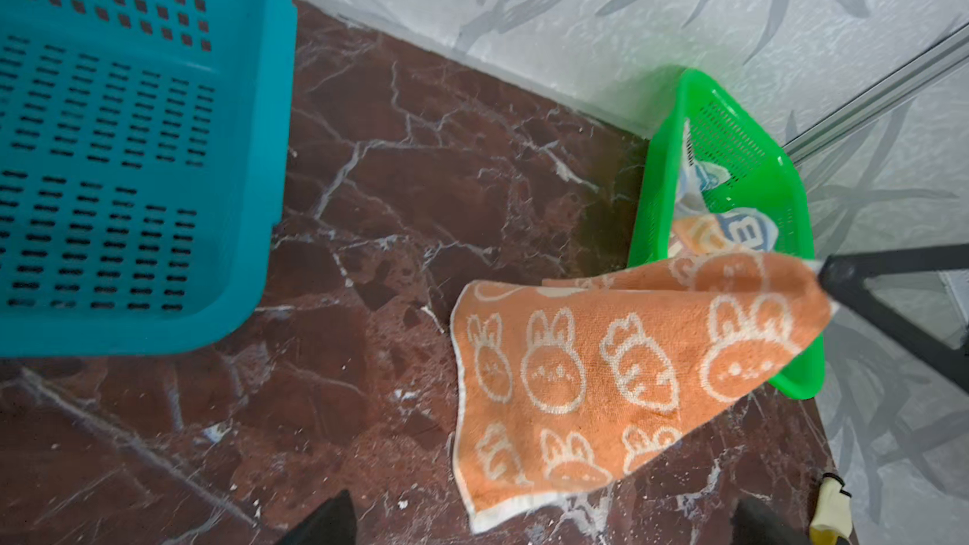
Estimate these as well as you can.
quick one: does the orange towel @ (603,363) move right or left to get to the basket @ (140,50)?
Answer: left
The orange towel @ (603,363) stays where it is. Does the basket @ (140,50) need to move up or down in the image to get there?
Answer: down
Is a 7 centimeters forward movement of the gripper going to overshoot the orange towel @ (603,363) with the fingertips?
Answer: Nope.
